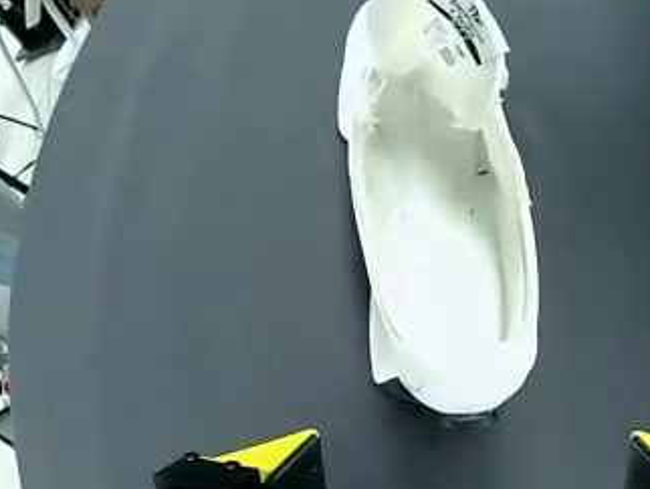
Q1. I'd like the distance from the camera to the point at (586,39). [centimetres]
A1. 28.6 centimetres or so.

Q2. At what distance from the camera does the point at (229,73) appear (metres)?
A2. Estimated at 0.337 metres.

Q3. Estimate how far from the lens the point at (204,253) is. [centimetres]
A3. Its depth is about 29.3 centimetres.

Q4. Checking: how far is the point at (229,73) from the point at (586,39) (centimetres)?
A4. roughly 30.5 centimetres

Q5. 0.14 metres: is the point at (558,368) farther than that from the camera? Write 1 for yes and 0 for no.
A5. 1

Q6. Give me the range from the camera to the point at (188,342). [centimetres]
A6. Around 27.9 centimetres.

